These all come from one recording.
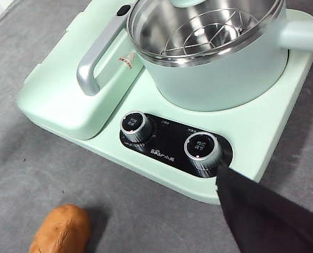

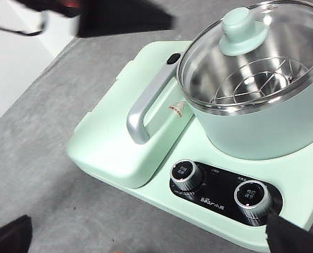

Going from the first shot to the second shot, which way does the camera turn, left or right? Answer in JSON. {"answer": "left"}
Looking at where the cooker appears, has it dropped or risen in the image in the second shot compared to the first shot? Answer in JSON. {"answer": "dropped"}
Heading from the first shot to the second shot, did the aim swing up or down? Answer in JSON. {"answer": "up"}
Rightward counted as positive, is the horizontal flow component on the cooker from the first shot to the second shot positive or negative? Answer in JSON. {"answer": "positive"}
